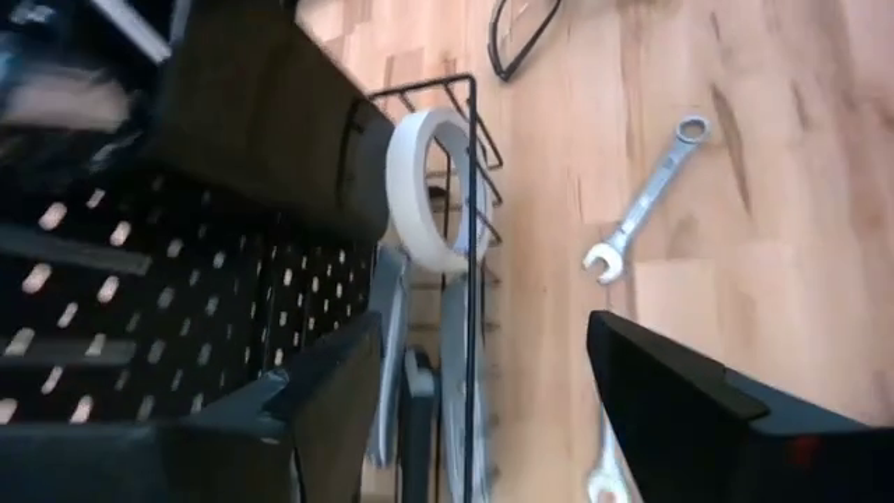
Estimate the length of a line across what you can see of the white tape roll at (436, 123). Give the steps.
Actual size ≈ 9.2 cm
Edges: (428, 111), (428, 268)
Size in the image = 268 − 111 = 157 px
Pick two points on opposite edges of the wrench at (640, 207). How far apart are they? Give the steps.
Actual size ≈ 11.8 cm
Edges: (605, 261), (700, 118)
Size in the image = √((700 − 605)² + (261 − 118)²) = 172 px
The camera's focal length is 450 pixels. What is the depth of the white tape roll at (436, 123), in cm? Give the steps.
Distance = focal length × actual size ÷ size in the image = 450 × 9.2 ÷ 157 = 26.4 cm
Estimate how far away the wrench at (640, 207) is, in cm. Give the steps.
Distance = focal length × actual size ÷ size in the image = 450 × 11.8 ÷ 172 = 30.9 cm
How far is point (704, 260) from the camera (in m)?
0.287
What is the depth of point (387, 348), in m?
0.307
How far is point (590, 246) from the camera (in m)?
0.321
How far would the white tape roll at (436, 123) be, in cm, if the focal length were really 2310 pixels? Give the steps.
Distance = focal length × actual size ÷ size in the image = 2310 × 9.2 ÷ 157 = 135.4 cm
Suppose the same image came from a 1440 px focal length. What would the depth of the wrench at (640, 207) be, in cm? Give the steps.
Distance = focal length × actual size ÷ size in the image = 1440 × 11.8 ÷ 172 = 98.8 cm
